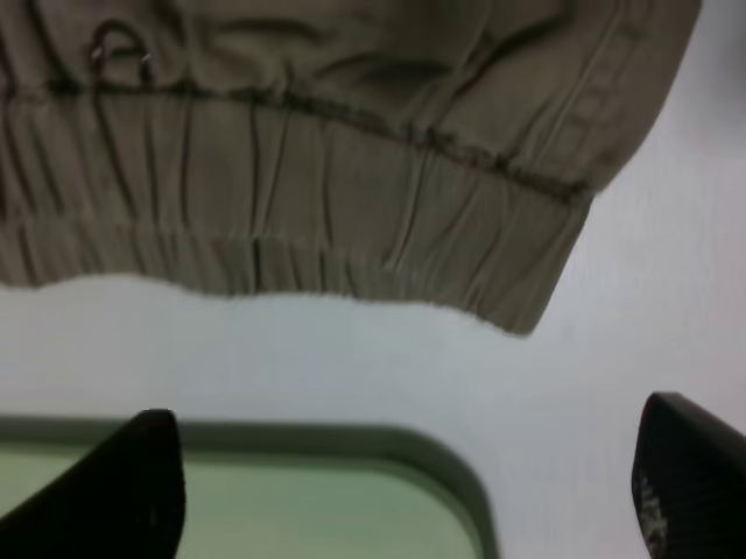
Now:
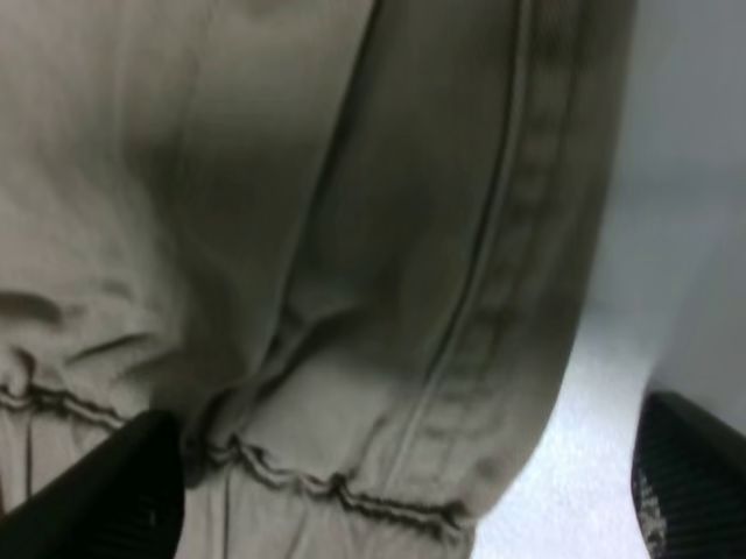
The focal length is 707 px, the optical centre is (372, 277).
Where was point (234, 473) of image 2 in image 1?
[430, 154]
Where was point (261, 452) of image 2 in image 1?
[451, 138]
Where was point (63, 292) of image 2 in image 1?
[322, 19]
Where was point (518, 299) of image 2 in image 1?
[650, 19]
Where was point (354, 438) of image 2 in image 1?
[519, 125]
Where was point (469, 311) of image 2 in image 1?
[616, 26]
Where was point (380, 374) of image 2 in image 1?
[546, 75]
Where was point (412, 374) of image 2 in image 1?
[568, 74]
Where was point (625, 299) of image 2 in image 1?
[723, 25]
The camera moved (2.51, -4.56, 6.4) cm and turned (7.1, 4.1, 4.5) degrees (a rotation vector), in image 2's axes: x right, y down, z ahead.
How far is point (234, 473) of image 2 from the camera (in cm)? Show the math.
In image 1: (430, 154)
Lens distortion: small
Without the rotation = (430, 154) rotated by (-7.1, -4.1, -4.5) degrees = (373, 241)
Parallax in y = 241 − 473 = -232 px
Pixels from centre = 241 − 277 = -36 px
Depth = (focal length × move down − pixels from centre × move ahead) ÷ parallax = (707 × (-4.56) − (-36) × 6.4) ÷ (-232) = (-3223.92 − (-230.4)) ÷ (-232) = -2993.52 ÷ (-232) = 12.9 cm
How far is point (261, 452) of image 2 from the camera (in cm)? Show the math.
In image 1: (451, 138)
Lens distortion: small
Without the rotation = (451, 138) rotated by (-7.1, -4.1, -4.5) degrees = (392, 224)
Parallax in y = 224 − 452 = -228 px
Pixels from centre = 224 − 277 = -53 px
Depth = (focal length × move down − pixels from centre × move ahead) ÷ parallax = (707 × (-4.56) − (-53) × 6.4) ÷ (-228) = (-3223.92 − (-339.2)) ÷ (-228) = -2884.72 ÷ (-228) = 12.7 cm
